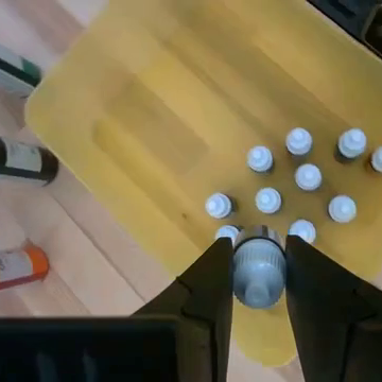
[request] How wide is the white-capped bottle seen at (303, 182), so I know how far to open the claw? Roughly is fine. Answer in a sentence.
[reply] Measured across, the white-capped bottle seen at (303, 182) comes to 2 centimetres.
